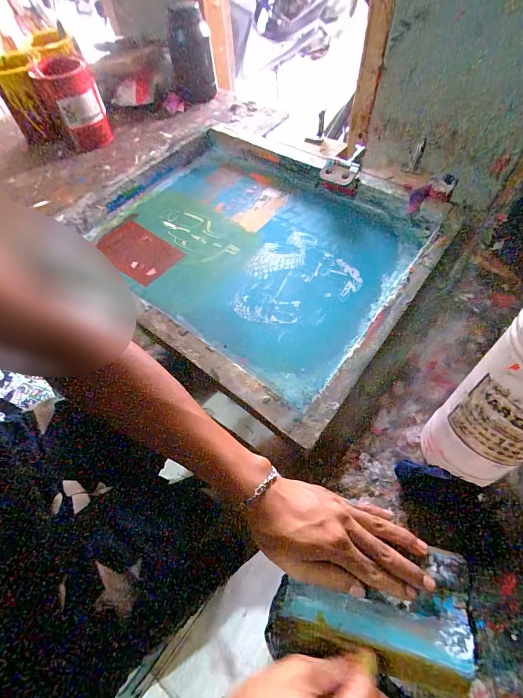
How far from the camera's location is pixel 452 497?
1.186 ft

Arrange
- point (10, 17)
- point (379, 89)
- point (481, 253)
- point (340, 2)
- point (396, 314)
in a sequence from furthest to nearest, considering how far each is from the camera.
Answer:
1. point (340, 2)
2. point (10, 17)
3. point (379, 89)
4. point (481, 253)
5. point (396, 314)

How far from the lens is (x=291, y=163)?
648 mm

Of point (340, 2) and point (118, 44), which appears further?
point (340, 2)

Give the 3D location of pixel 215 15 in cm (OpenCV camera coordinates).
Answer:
(-10.9, -79.8, 81.9)

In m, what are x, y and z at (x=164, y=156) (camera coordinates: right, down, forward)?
(-0.188, -0.375, 0.665)

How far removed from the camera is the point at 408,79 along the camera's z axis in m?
0.583

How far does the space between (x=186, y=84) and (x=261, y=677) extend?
3.546ft

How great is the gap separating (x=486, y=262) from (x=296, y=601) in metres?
0.526

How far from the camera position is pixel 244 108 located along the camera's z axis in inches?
31.99

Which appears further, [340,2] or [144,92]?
[340,2]

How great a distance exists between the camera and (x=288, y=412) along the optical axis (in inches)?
15.06

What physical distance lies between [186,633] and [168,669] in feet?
0.236

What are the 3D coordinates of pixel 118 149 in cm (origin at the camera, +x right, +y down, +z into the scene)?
(-31.0, -43.0, 73.9)

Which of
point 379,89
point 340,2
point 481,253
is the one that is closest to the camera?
point 481,253

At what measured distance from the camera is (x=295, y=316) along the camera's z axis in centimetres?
49.2

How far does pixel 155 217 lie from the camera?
24.45 inches

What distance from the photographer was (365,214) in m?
0.584

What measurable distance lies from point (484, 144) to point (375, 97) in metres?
0.222

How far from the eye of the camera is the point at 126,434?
342 mm

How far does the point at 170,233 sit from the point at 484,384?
52.6 cm

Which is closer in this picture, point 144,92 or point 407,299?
point 407,299

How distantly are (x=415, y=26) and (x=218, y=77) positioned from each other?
1.941ft
